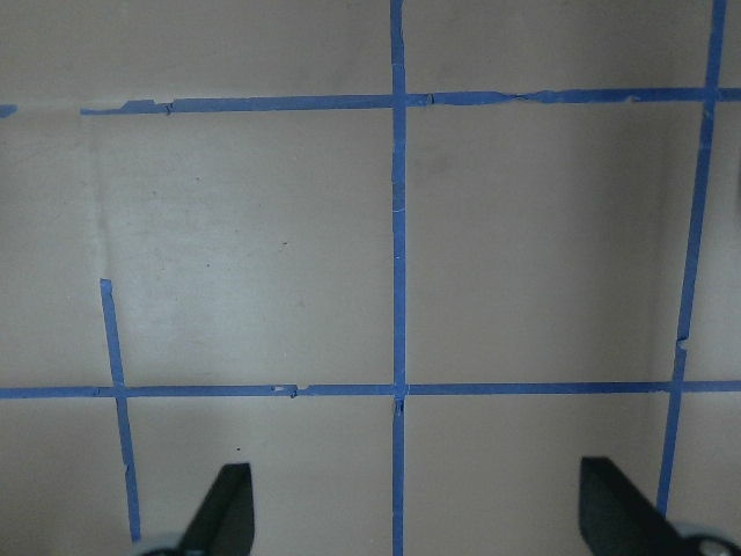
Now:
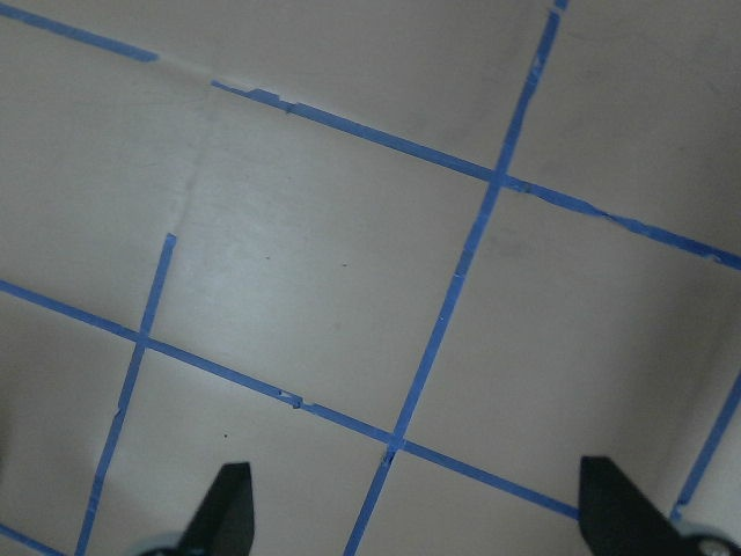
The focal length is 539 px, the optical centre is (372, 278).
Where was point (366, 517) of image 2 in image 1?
[401, 470]
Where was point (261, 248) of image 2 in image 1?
[197, 258]
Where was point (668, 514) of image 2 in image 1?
[675, 356]
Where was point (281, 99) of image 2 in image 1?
[157, 102]
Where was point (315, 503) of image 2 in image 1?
[348, 477]
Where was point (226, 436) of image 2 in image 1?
[239, 449]
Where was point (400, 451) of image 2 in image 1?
[407, 396]
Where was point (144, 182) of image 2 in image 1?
[55, 238]
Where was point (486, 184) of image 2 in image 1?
[390, 110]
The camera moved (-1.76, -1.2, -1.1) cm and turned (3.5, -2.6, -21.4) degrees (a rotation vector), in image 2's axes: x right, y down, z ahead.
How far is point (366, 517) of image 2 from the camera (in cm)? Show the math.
In image 1: (401, 470)
Lens distortion: small
Without the rotation = (401, 470) rotated by (-3.5, 2.6, 21.4) degrees = (346, 509)
Parallax in x = 346 - 366 = -20 px
Pixels from centre = 346 - 372 = -26 px
Depth = (focal length × move right - pixels from centre × move ahead) / parallax = (539 × (-1.76) - (-26) × (-1.1)) / (-20) = (-948.64 - 28.6) / (-20) = -977.24 / (-20) = 48.9 cm
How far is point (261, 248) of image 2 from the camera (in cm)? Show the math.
In image 1: (197, 258)
Lens distortion: small
Without the rotation = (197, 258) rotated by (-3.5, 2.6, 21.4) degrees = (237, 233)
Parallax in x = 237 - 261 = -24 px
Pixels from centre = 237 - 372 = -135 px
Depth = (focal length × move right - pixels from centre × move ahead) / parallax = (539 × (-1.76) - (-135) × (-1.1)) / (-24) = (-948.64 - 148.5) / (-24) = -1097.14 / (-24) = 45.7 cm
